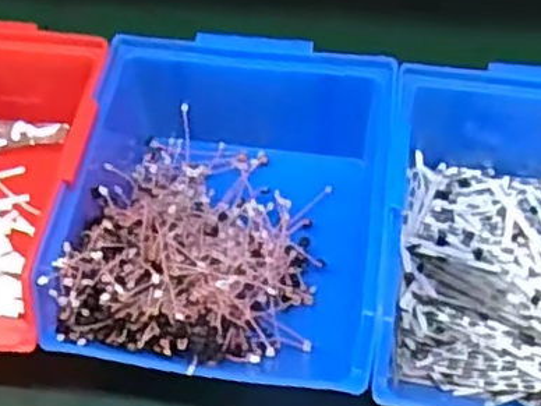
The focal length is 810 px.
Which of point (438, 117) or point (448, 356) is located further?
point (438, 117)

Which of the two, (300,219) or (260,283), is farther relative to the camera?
(300,219)

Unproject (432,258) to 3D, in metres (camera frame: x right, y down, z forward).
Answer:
(0.067, 0.023, 0.341)

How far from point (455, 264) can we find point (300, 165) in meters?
0.089

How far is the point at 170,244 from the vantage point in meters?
0.327

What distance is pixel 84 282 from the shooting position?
30.0 centimetres

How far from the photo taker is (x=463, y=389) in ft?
1.014

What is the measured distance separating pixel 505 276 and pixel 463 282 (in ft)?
0.055

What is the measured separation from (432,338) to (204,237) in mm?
101

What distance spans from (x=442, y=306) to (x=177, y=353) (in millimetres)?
109

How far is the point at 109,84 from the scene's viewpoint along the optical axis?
335 millimetres

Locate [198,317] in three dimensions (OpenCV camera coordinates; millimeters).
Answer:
(-27, 43, 308)

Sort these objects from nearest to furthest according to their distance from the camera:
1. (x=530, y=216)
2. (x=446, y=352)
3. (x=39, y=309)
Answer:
1. (x=39, y=309)
2. (x=446, y=352)
3. (x=530, y=216)

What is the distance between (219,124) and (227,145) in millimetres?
12

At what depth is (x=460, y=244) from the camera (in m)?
0.342

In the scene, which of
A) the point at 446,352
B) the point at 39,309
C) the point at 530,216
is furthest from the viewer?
the point at 530,216

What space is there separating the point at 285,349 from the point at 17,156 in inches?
6.24

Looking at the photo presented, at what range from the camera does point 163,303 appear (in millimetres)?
307

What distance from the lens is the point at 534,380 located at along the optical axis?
308 millimetres

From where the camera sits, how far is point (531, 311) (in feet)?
1.077

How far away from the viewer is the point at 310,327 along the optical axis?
1.116 ft

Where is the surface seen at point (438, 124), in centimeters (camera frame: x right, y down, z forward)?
(7.7, -3.6, 38.0)

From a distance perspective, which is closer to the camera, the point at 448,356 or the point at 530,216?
the point at 448,356
